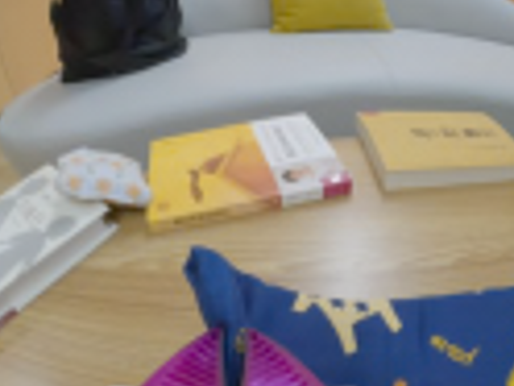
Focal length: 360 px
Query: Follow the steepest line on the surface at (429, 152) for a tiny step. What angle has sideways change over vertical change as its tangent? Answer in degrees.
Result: about 89°
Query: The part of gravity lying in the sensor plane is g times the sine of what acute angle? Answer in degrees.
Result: about 53°
